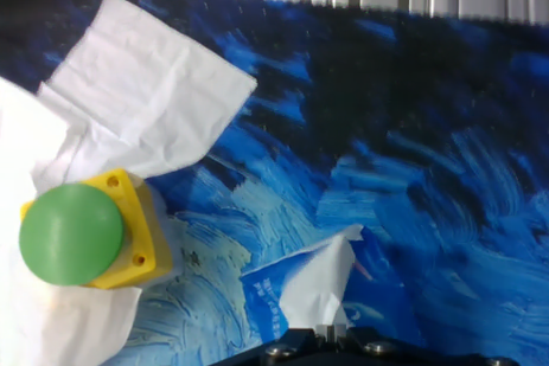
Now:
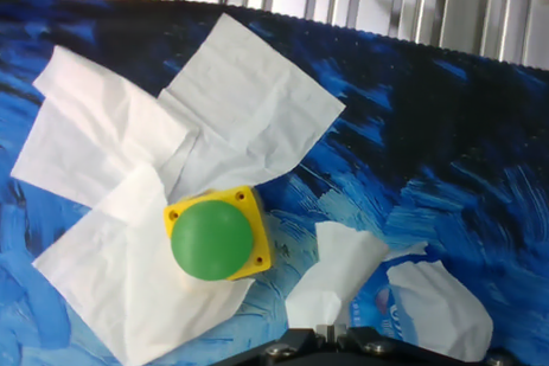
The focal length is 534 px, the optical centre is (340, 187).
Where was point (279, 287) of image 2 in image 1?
[189, 305]
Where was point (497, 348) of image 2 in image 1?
[470, 355]
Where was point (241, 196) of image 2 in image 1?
[115, 181]
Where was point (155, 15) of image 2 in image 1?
[33, 4]
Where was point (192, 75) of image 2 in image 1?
[77, 65]
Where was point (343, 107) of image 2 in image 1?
[254, 83]
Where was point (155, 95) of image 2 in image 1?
[35, 92]
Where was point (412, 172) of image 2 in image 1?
[342, 149]
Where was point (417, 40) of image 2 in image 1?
[335, 1]
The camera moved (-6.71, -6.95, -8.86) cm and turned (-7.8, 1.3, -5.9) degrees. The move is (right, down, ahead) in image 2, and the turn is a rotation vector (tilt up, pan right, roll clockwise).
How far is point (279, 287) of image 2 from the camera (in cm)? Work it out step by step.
Match in image 1: (189, 305)
Lens distortion: small
Without the rotation = (189, 305) rotated by (7.8, -1.3, 5.9) degrees = (171, 215)
Parallax in x = 171 - 279 = -108 px
Pixels from centre = 171 - 340 = -169 px
Depth = (focal length * move right - pixels from centre * move ahead) / parallax = (534 * (-6.71) - (-169) * (-8.86)) / (-108) = (-3583.14 - 1497.34) / (-108) = -5080.48 / (-108) = 47.0 cm
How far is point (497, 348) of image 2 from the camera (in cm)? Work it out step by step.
Match in image 1: (470, 355)
Lens distortion: small
Without the rotation = (470, 355) rotated by (7.8, -1.3, 5.9) degrees = (440, 289)
Parallax in y = 289 - 348 = -59 px
Pixels from centre = 289 - 187 = 102 px
Depth = (focal length * move down - pixels from centre * move ahead) / parallax = (534 * (-6.95) - 102 * (-8.86)) / (-59) = (-3711.3 - (-903.72)) / (-59) = -2807.58 / (-59) = 47.6 cm
